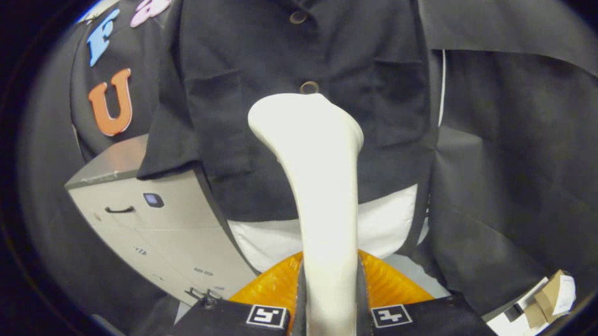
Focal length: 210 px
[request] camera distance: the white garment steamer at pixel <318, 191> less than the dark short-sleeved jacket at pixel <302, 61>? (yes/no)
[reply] yes
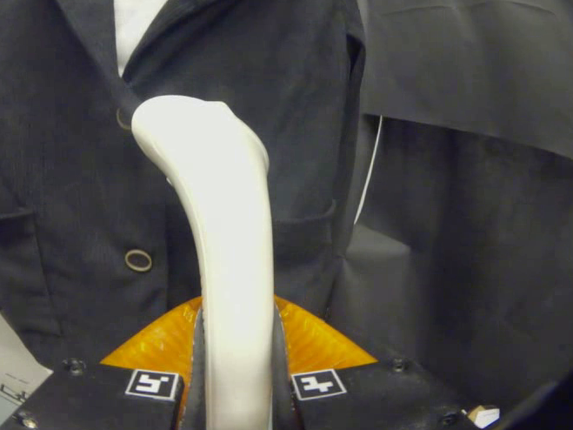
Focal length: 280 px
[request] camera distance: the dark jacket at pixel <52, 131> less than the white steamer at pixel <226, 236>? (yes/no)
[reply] no
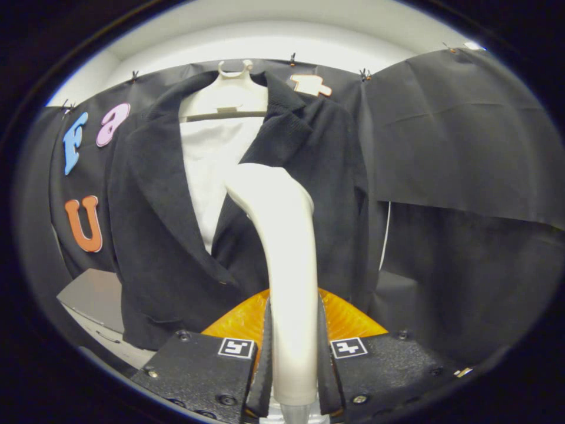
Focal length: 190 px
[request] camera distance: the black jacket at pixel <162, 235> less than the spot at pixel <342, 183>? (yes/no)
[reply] yes
